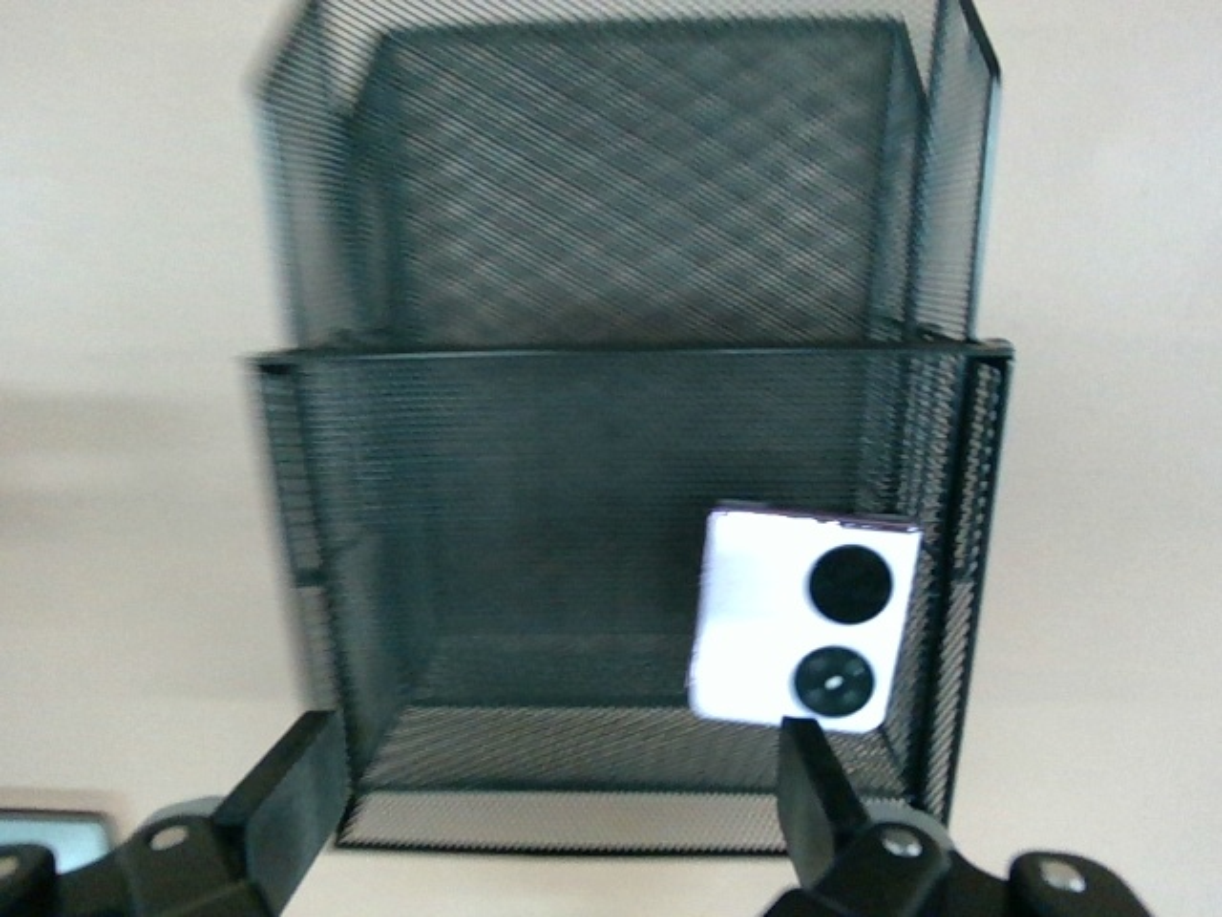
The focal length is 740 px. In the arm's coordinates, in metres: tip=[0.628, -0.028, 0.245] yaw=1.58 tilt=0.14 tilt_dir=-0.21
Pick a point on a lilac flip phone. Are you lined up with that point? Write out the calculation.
Lilac flip phone: pixel (802, 618)
Where the gripper would land: (604, 457)
Error right in the image ~ 0.077 m
Error up in the image ~ -0.027 m
Image right, in the arm's axes = (cos(yaw), sin(yaw)) = (cos(1.58), sin(1.58)) = (-0.009, 1.000)
Image up, in the arm's axes = (-sin(yaw), cos(yaw)) = (-1.000, -0.009)
Move = error right * image right + error up * image up = 0.077 * (-0.009, 1.000) + (-0.027) * (-1.000, -0.009) = (0.026, 0.077) m
Target = tip + move = (0.628, -0.028) + (0.026, 0.077) = (0.654, 0.049) m
Distance to move = sqrt(0.026**2 + 0.077**2) = 0.081 m
Lined up (within 0.02 m)? 0.081 >= 0.02, so no
